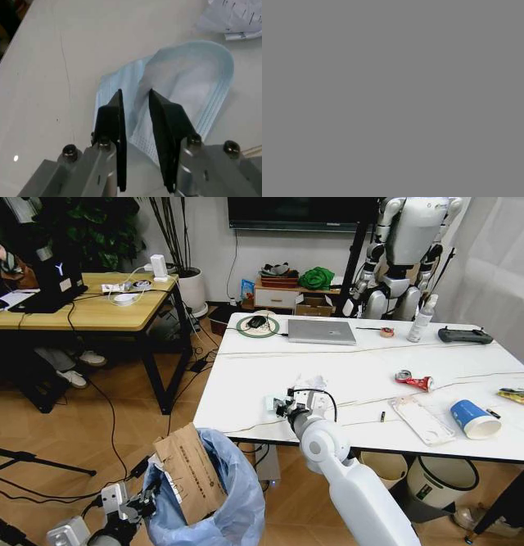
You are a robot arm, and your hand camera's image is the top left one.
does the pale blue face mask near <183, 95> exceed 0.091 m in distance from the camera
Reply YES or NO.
YES

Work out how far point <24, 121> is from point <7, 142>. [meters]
0.027 m

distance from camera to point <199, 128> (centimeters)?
15.3 cm

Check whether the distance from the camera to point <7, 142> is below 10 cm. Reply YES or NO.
NO

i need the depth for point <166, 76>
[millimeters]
172 mm

